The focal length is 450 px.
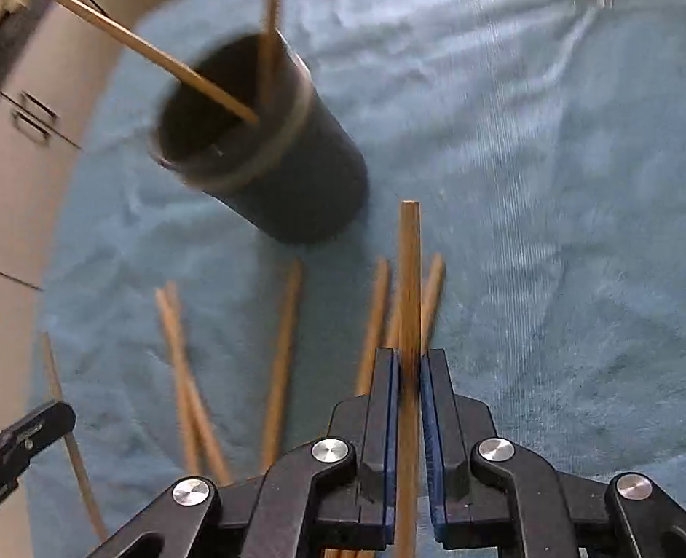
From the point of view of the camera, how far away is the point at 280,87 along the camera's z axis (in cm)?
17.1

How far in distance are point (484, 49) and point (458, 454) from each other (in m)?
0.259

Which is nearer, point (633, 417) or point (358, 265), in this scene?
point (633, 417)

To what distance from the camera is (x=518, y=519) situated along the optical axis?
60 mm

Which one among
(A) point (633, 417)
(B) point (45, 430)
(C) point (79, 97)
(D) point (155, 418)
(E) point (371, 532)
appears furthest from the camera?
(C) point (79, 97)

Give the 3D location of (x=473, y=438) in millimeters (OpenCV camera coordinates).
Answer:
(26, 33, 85)

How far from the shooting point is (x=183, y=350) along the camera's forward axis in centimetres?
28.0

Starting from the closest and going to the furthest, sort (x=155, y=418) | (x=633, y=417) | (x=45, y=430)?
(x=633, y=417)
(x=45, y=430)
(x=155, y=418)

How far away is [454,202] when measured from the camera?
0.757 feet

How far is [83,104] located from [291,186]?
1.163m

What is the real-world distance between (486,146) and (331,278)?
0.374ft

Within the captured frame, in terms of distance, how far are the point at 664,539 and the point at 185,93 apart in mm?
250

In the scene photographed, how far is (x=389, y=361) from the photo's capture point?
4.49 inches

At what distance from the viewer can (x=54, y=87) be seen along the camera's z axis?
92.4 centimetres

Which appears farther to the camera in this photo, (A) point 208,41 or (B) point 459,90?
(A) point 208,41

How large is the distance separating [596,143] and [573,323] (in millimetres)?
99

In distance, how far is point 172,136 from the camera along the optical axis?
20.4cm

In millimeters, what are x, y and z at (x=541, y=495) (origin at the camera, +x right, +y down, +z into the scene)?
(32, 38, 64)

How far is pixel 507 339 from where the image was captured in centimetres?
20.0

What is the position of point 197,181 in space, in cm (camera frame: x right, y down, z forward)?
(-6.8, -4.3, 19.6)

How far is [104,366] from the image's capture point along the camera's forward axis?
0.313m

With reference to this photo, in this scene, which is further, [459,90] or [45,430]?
[459,90]

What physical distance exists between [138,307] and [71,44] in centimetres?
110.9
